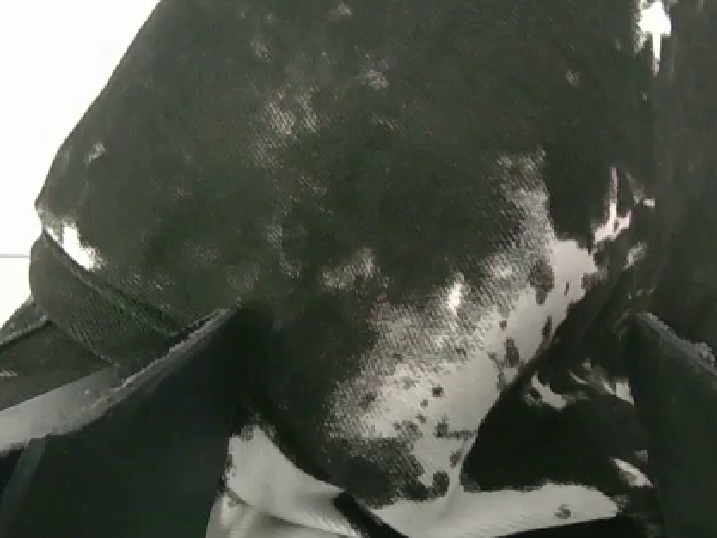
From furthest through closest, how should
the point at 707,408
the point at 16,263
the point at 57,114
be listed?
the point at 16,263, the point at 57,114, the point at 707,408

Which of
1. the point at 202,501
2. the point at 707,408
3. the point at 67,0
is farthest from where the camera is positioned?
the point at 67,0

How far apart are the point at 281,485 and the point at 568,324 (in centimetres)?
7.1

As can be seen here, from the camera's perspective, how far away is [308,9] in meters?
0.14

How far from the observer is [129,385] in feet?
0.33

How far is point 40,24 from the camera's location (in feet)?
0.98

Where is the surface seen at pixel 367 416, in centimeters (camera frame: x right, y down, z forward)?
(0.2, 3.0, 13.7)

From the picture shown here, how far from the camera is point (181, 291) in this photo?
13.9cm

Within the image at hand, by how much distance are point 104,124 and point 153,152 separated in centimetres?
1.6

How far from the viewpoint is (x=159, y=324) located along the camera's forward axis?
0.14 metres

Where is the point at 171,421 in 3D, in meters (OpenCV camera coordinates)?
(-0.029, 0.024, 0.108)

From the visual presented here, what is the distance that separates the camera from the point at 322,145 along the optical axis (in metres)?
0.13

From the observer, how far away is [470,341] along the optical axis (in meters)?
0.14

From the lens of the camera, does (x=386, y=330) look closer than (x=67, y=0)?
Yes

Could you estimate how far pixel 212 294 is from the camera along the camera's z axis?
13.8cm

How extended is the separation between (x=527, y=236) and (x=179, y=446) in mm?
77

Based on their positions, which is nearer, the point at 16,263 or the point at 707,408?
the point at 707,408

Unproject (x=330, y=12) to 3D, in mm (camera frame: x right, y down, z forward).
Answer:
(-5, -51, 137)

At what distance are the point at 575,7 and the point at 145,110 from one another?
9.3 cm

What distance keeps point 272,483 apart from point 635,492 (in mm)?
79

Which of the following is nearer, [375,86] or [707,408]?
[707,408]

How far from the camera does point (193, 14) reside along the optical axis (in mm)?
146
